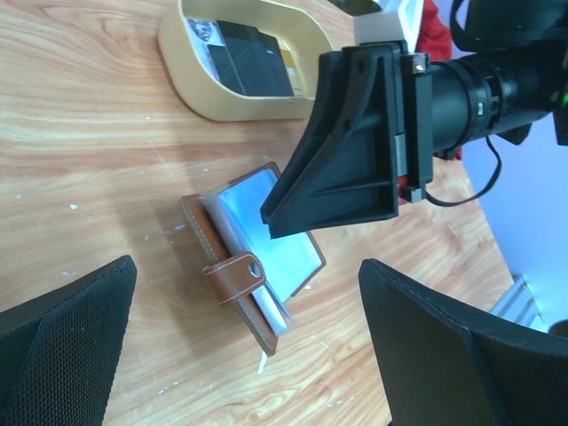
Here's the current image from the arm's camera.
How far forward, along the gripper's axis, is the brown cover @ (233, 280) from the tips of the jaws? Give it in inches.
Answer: 1.0
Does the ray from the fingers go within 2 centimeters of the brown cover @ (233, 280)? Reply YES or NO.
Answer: NO
